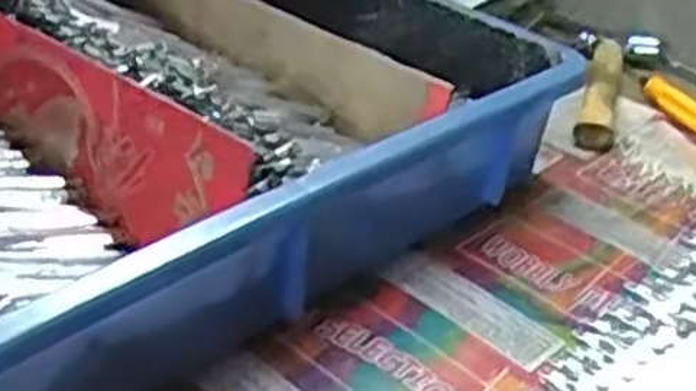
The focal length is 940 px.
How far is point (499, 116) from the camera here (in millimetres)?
456

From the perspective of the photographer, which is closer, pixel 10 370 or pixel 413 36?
pixel 10 370

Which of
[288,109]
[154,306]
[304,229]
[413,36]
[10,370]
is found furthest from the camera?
[413,36]

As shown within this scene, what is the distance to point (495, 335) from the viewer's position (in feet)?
1.409

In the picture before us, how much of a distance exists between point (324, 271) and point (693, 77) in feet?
1.192

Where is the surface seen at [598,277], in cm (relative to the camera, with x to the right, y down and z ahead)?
(12.7, 4.1, 47.2)

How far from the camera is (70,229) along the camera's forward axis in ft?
1.419

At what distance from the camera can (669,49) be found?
0.677m

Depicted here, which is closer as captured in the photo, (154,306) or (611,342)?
(154,306)

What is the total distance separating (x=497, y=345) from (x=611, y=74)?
27.6cm

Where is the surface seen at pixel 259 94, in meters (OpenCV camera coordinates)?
(-0.043, -0.050, 0.463)

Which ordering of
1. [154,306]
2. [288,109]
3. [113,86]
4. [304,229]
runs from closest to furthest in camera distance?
[154,306] < [304,229] < [113,86] < [288,109]

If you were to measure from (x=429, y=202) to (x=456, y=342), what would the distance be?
0.075 meters

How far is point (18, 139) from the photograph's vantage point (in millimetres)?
489

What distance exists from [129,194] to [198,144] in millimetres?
55

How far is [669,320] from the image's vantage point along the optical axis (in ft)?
1.385

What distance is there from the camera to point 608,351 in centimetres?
40.7

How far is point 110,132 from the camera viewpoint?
437 millimetres

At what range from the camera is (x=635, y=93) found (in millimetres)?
656

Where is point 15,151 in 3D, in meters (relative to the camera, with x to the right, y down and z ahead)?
(-0.169, -0.022, 0.479)

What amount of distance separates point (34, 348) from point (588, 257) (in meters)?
0.293

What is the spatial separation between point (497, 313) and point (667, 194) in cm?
16.3
